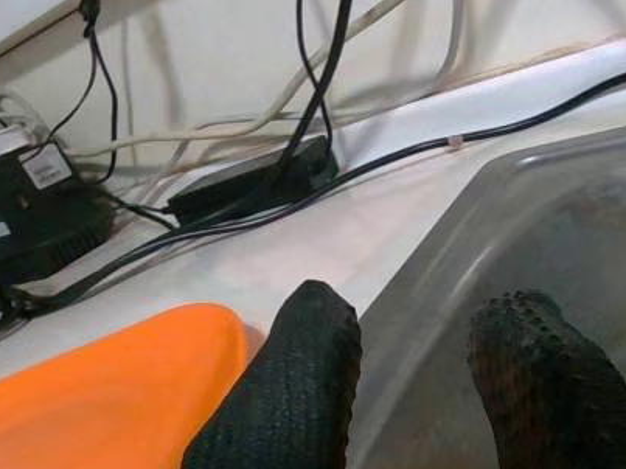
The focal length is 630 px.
The depth at the spot at pixel column 230, row 266 is 392 millimeters.
Between the spot at pixel column 109, row 89 and the spot at pixel column 496, row 106, the one closer to the camera is the spot at pixel column 496, row 106.
The camera sees the spot at pixel column 490, row 331 at a depth of 92 millimeters.
Of the pair the spot at pixel column 345, row 216 and the spot at pixel column 159, row 148, the one farther out is the spot at pixel column 159, row 148.
The depth at the spot at pixel column 212, row 93 is 566 millimeters.
Taking depth into account, the spot at pixel column 230, row 266 and the spot at pixel column 212, row 93 are 229 millimeters apart.
